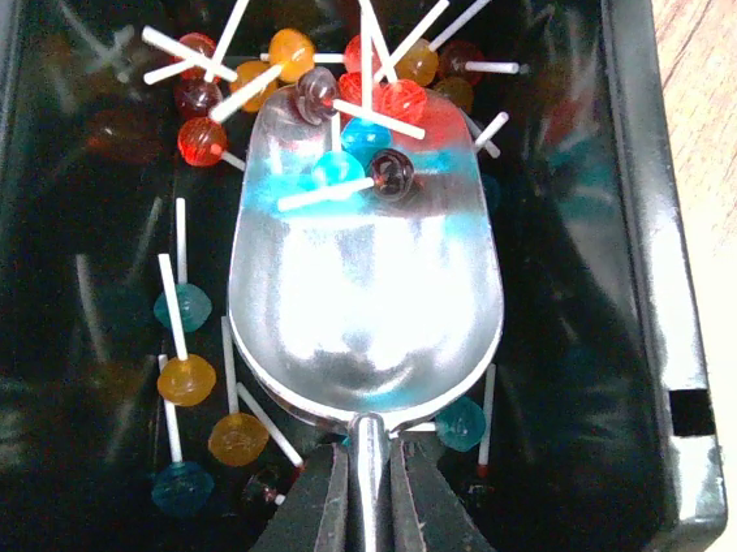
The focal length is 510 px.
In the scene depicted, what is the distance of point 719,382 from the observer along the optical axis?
6.16 inches

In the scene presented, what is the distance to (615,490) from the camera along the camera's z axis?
0.086 m

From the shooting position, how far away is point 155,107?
145 mm

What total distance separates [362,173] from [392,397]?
0.189 ft

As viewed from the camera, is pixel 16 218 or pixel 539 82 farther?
pixel 539 82

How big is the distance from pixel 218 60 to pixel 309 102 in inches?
1.53

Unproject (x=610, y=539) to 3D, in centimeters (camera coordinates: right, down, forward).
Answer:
(4.3, 4.6, 8.8)

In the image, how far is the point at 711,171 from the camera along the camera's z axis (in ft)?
0.567

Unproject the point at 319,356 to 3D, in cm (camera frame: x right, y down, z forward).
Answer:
(-1.0, 1.6, 10.3)

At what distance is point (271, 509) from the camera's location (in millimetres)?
129

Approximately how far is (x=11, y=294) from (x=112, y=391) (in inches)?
1.66

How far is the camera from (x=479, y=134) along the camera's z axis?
147mm

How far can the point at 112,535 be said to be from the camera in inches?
4.50

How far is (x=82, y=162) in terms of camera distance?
0.106m

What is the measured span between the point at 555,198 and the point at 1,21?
10.8cm

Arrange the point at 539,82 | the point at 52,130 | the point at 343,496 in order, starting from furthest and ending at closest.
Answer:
the point at 539,82 → the point at 52,130 → the point at 343,496

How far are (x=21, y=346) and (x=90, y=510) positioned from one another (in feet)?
0.142

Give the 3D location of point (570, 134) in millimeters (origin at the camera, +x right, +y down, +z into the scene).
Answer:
(41, -28, 103)

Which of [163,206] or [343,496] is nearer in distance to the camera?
[343,496]

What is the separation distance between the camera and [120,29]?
123mm

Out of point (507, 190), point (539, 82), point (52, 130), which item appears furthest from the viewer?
point (507, 190)

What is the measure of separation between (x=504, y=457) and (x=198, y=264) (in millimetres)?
104

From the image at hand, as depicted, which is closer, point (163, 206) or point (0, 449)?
point (0, 449)
